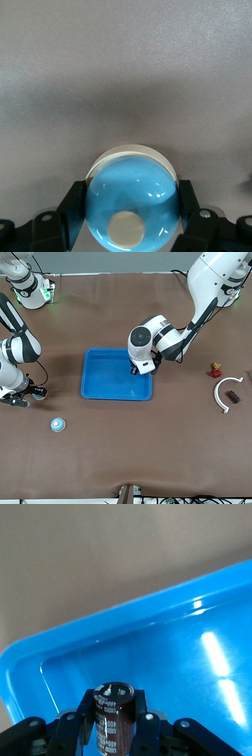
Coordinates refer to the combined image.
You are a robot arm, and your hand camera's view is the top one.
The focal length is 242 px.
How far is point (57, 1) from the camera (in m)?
0.15
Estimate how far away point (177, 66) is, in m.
0.15
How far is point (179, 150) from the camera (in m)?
0.16
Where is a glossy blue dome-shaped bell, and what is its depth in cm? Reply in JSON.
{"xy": [131, 205], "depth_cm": 12.4}
